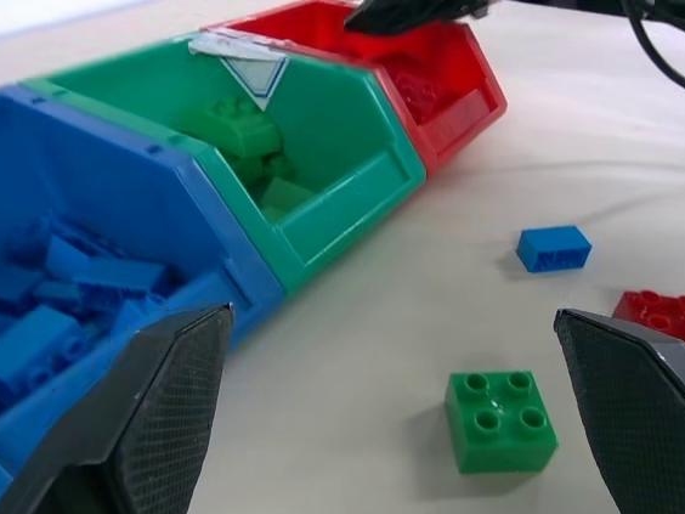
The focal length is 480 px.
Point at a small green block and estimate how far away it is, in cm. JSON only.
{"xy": [502, 431], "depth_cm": 16.6}
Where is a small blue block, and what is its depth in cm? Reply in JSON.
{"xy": [64, 261], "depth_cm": 22.5}
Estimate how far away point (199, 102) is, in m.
0.301
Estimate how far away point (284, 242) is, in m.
0.203
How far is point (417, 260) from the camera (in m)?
0.263
